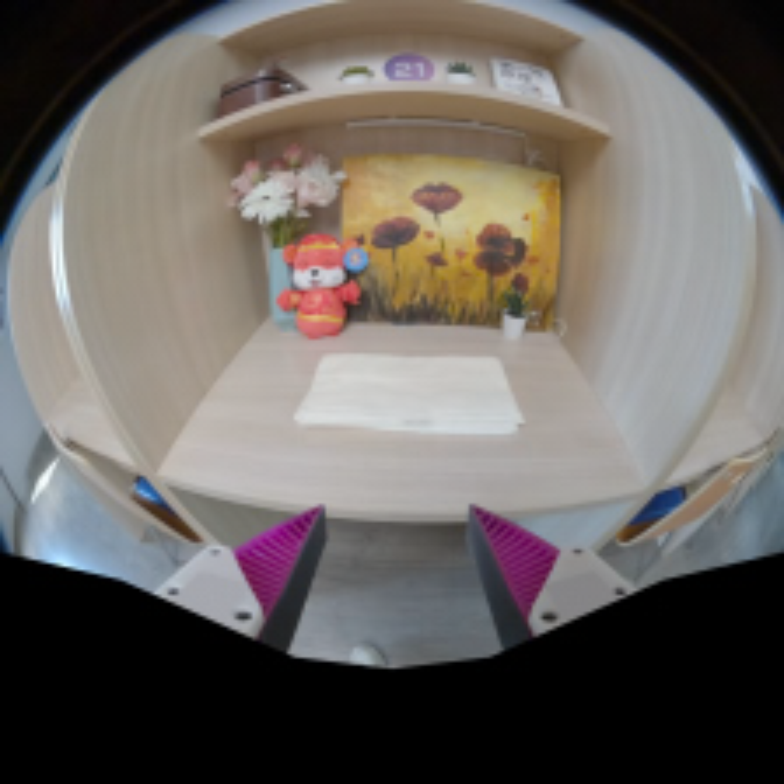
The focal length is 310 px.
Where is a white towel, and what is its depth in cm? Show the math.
Pixel: (456, 397)
Opposite edges: (310, 390), (513, 397)
Size in pixels = √((513 − 310)² + (397 − 390)²) = 203 px
Real size ≈ 33.6 cm
Depth = focal length × real size ÷ size in pixels = 310 × 33.6 ÷ 203 = 51.3 cm
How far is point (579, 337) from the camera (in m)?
0.55
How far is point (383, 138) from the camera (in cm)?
50.9
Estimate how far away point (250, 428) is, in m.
0.45
